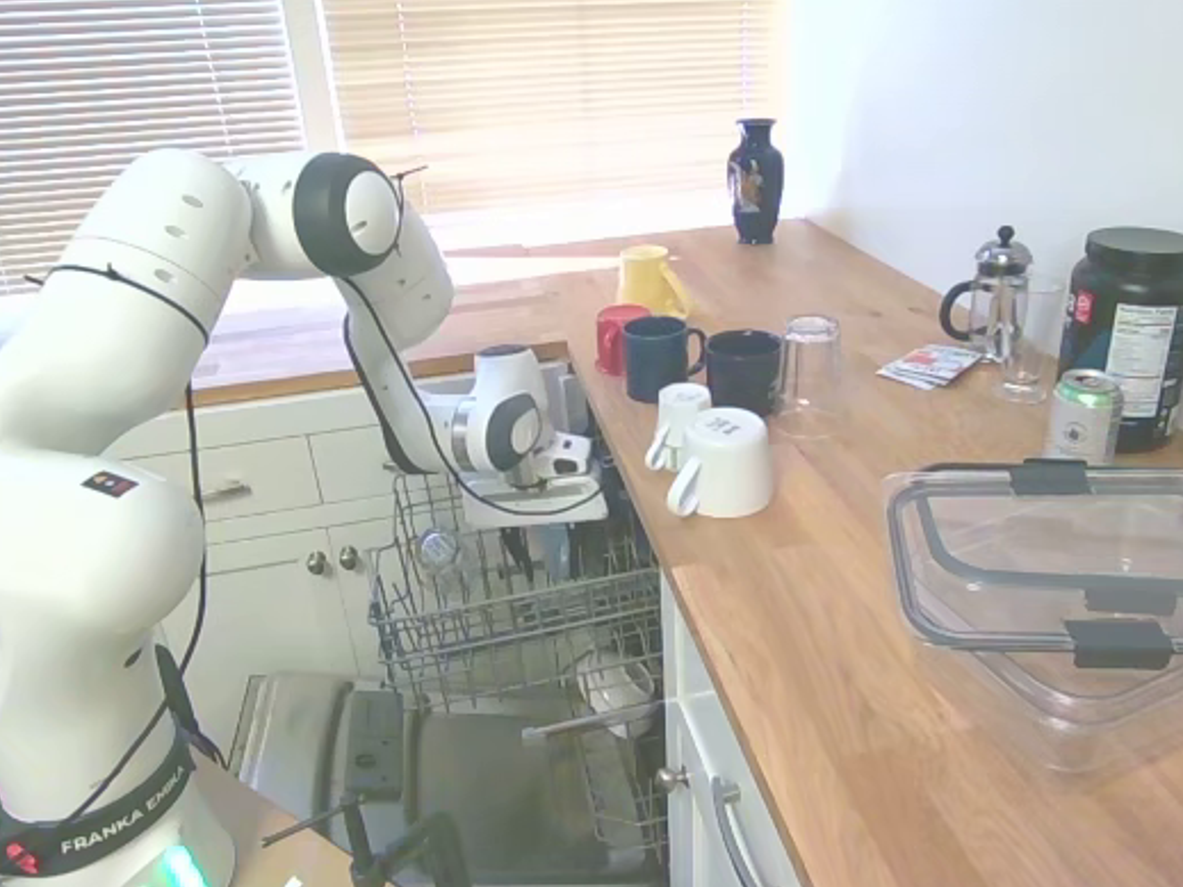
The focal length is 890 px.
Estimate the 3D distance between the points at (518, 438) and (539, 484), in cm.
14.4
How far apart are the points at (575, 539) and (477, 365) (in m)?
0.286
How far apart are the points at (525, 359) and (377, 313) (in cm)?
26.3
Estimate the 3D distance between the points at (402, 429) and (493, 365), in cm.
13.3
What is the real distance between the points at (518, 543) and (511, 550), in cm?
1.4
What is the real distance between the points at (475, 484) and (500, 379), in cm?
19.0
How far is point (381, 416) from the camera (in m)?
1.048
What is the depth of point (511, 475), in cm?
115.9
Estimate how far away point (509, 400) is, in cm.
106.2
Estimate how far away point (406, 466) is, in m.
1.080
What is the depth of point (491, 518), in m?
1.219
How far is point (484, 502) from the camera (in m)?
1.211
